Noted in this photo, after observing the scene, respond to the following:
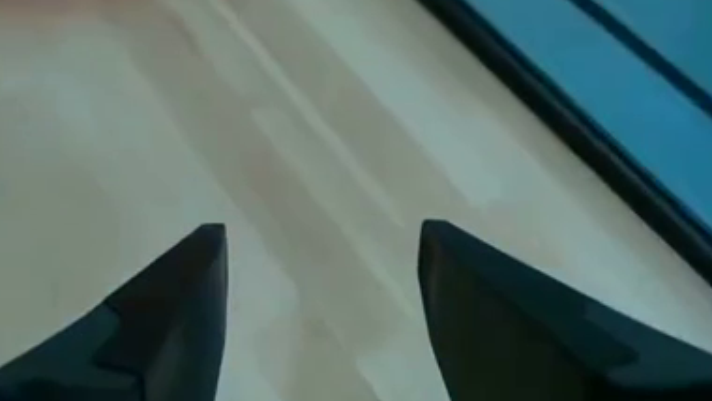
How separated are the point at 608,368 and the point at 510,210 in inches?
15.42

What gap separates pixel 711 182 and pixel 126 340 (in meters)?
1.919

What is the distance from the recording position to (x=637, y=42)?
1.959 meters

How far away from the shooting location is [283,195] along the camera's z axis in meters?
0.414

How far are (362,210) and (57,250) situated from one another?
7.86 inches

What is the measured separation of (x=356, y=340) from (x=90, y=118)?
0.765 ft

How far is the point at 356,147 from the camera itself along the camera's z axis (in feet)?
1.460

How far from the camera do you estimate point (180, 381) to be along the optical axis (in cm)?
7.4

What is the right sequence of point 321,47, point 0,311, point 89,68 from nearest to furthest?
point 0,311
point 89,68
point 321,47

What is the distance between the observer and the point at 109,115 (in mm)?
410

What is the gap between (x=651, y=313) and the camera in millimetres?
439

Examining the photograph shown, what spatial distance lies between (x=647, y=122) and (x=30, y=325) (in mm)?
1781

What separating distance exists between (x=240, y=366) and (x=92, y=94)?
0.713ft

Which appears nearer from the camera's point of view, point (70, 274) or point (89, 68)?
point (70, 274)

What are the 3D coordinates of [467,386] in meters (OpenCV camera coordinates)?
(0.016, 0.027, 0.093)

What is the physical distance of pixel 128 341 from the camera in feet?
0.211

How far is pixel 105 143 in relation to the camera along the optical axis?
1.310ft

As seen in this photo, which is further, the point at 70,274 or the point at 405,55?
the point at 405,55

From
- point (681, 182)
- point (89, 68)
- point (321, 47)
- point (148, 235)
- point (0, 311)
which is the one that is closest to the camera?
point (0, 311)

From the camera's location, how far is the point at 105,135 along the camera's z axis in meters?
0.402

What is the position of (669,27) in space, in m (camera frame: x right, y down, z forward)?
(0.962, -0.542, 2.005)

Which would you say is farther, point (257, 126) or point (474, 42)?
point (474, 42)

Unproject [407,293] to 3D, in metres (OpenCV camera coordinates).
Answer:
(0.031, 0.058, 0.404)
